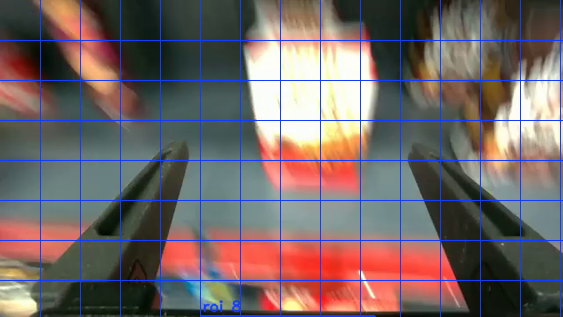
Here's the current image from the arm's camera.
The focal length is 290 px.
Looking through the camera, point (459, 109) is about thirty-seven centimetres away.
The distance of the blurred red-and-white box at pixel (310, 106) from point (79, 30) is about thirty-three centimetres.
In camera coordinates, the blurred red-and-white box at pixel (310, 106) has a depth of twenty-four centimetres.
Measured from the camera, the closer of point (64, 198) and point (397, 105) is point (64, 198).
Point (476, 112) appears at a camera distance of twenty-eight centimetres.
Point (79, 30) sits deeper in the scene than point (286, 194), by six centimetres.
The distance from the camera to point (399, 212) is twenty-seven centimetres.
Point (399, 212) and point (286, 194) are eleven centimetres apart.
